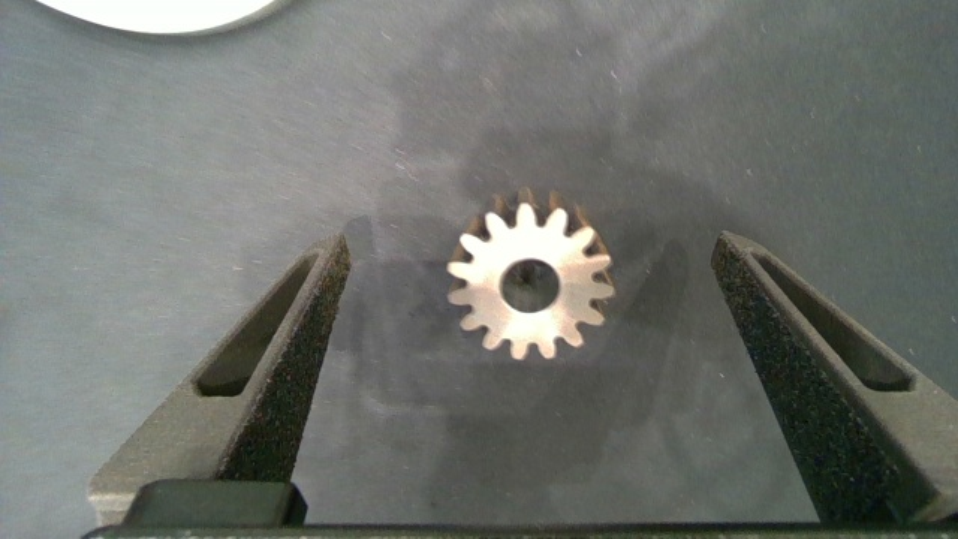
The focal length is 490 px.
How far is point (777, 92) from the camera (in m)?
0.13
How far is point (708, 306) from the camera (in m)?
0.15
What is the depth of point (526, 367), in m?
0.16
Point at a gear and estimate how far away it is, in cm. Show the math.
Pixel: (536, 249)
Endpoints: (486, 327), (584, 222)
Size in pixels = √((584 − 486)² + (327 − 222)²) = 144 px
Physical size ≈ 3.5 cm
Distance = focal length × physical size / size in pixels = 490 × 3.5 / 144 = 11.9 cm
